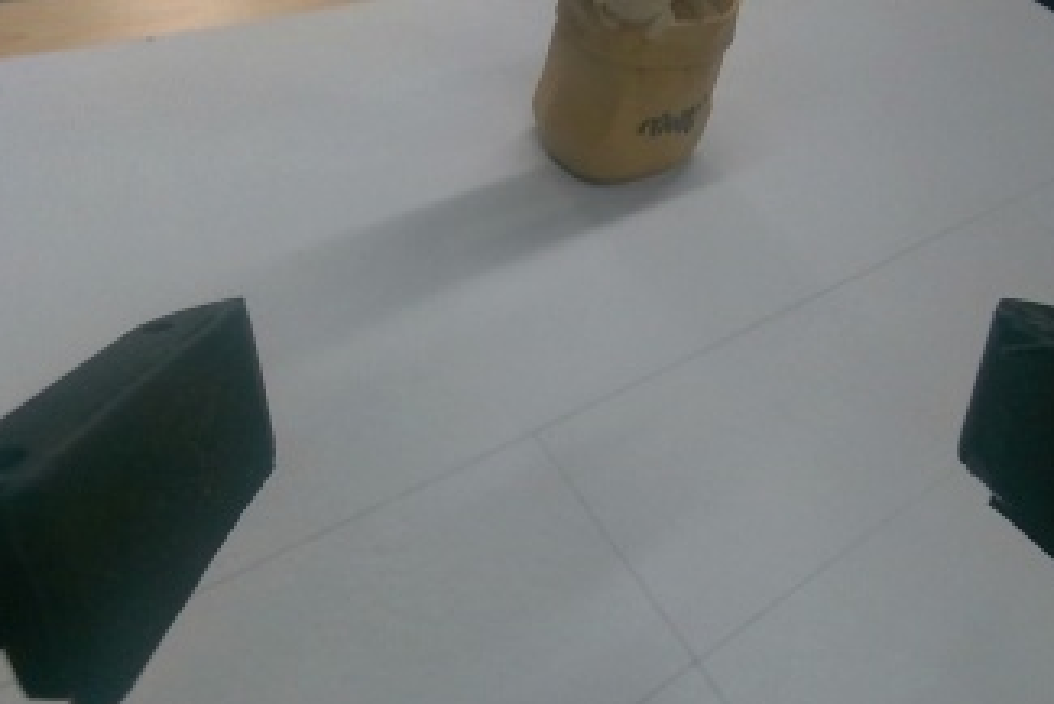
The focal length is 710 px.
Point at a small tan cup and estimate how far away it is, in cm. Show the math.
Pixel: (624, 89)
Opposite edges: (536, 90), (711, 90)
Apparent size = 711 - 536 = 175 px
Physical size: about 8.0 cm
Distance from the camera = focal length * physical size / apparent size = 710 * 8.0 / 175 = 32.5 cm
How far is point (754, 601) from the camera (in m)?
0.225
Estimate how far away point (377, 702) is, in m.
0.192
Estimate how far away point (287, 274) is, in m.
0.279
